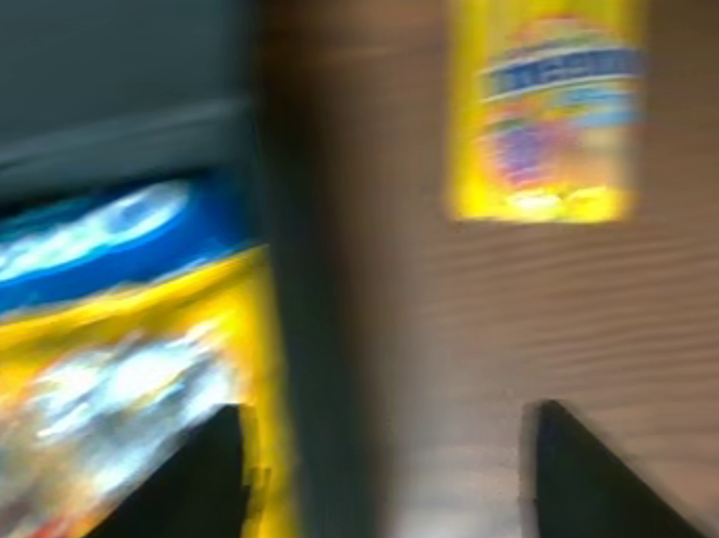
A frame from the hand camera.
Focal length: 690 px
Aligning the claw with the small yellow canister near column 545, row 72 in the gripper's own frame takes 4.9 cm right and 2.2 cm up.
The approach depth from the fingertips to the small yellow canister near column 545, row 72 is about 13.2 cm.
